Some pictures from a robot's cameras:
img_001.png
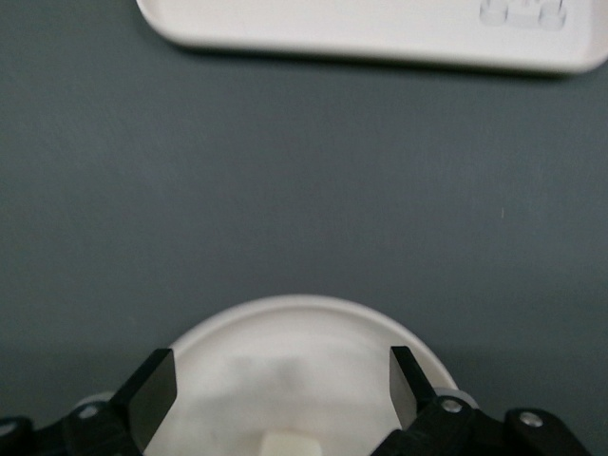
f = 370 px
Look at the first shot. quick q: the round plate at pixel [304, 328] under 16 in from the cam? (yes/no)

yes

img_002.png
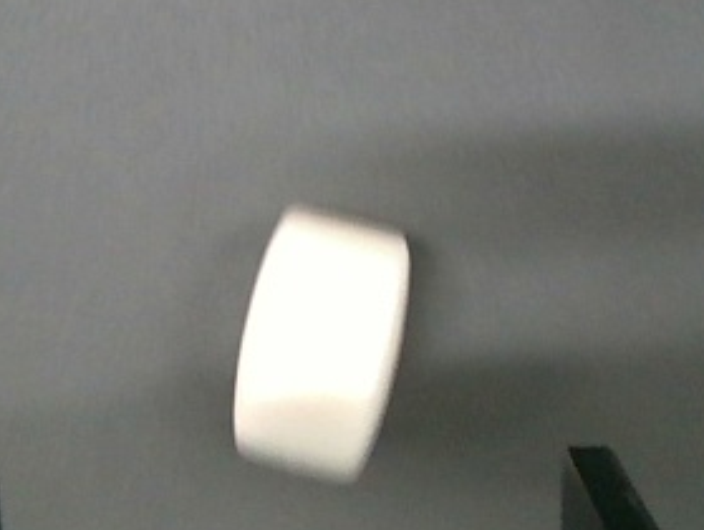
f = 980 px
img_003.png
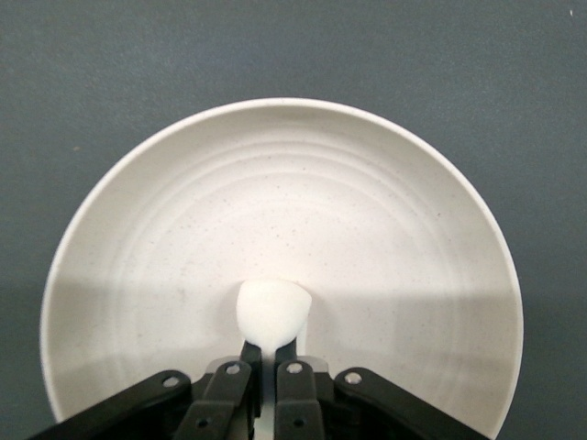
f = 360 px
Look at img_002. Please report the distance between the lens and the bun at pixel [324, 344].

It's 8.8 in away.

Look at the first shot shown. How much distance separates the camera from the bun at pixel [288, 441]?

Around 8.4 in.

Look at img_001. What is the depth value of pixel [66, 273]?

It's roughly 8.6 in from the lens.

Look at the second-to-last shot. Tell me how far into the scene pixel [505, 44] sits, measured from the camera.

It's about 9.8 in away.

